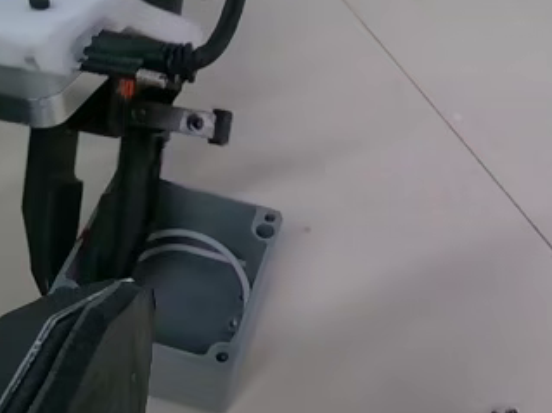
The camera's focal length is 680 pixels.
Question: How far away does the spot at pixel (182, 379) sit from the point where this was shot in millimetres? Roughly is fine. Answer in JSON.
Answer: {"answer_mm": 246}

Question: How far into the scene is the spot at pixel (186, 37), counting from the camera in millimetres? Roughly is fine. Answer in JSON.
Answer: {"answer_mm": 238}

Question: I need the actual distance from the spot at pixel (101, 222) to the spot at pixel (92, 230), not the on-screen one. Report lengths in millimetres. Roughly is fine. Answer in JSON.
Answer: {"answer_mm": 5}

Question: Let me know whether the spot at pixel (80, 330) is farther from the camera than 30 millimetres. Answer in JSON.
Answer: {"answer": true}

